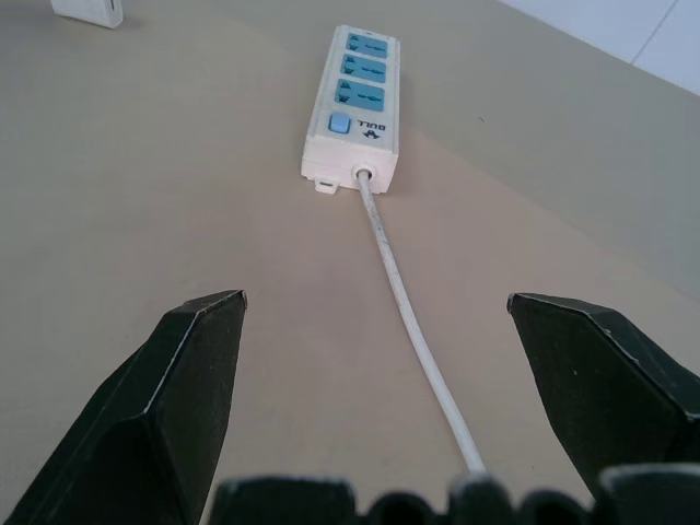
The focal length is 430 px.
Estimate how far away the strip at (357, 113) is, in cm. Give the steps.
Physical size ≈ 5.5 cm
Edges: (315, 106), (398, 121)
Size in pixels = √((398 - 315)² + (121 - 106)²) = 84 px
Distance = focal length × physical size / size in pixels = 430 × 5.5 / 84 = 28.2 cm
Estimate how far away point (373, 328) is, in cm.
22.6
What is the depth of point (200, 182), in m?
0.267
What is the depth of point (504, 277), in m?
0.265
